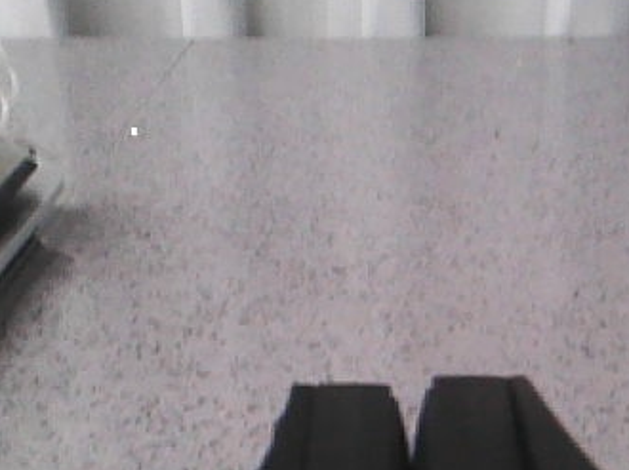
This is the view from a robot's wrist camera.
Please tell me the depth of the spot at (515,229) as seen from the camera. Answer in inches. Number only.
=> 15.2
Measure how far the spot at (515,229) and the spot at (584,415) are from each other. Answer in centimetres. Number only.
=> 12.7
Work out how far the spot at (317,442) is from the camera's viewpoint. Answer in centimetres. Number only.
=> 9.7
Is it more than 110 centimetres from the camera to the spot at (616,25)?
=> No
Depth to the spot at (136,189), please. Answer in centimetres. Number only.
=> 44.0
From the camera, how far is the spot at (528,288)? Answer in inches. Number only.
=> 13.4
